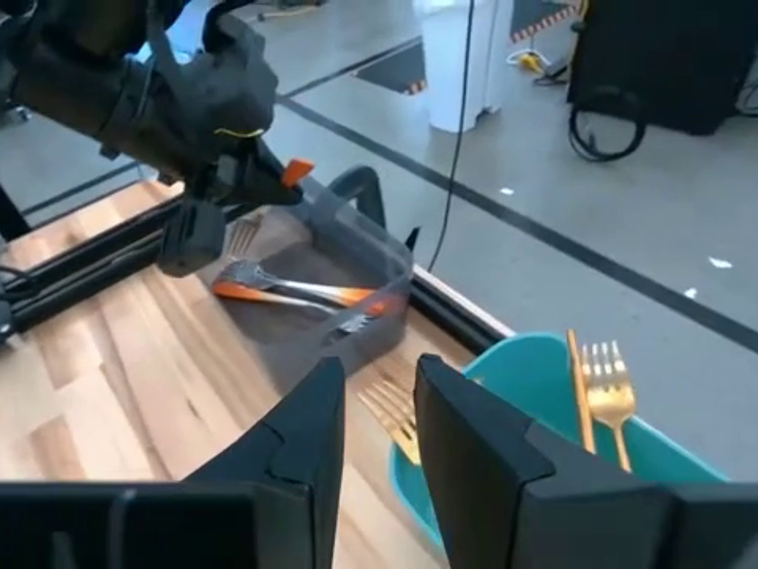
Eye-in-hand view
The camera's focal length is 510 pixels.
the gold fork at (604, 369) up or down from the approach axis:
down
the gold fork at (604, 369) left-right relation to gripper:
right
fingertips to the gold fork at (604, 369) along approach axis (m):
0.18
